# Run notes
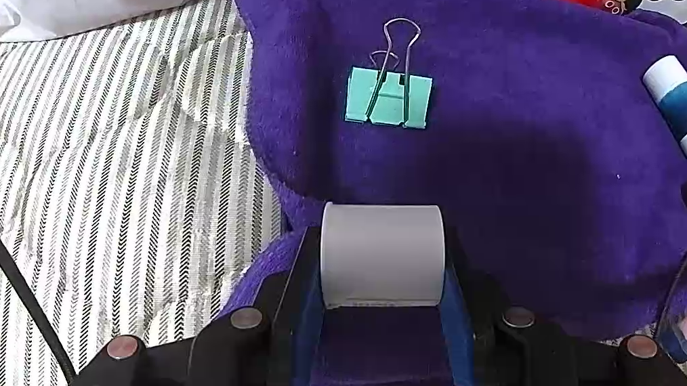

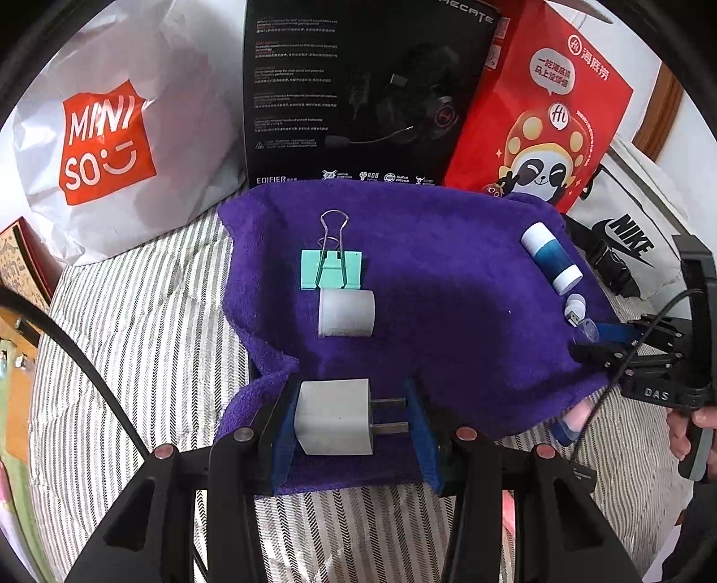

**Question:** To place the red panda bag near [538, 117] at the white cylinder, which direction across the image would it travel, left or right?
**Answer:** left

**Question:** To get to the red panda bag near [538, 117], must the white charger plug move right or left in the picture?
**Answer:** right

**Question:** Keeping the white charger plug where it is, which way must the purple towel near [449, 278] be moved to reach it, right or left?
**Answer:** left

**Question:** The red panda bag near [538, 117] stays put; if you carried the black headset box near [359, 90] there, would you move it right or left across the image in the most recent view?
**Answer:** right

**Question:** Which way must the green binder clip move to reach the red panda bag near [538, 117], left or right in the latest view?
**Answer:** right

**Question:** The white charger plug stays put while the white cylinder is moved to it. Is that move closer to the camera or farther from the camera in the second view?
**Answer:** closer

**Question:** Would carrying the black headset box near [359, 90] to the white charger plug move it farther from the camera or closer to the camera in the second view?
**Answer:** closer

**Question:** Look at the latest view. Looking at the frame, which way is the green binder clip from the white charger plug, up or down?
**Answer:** up

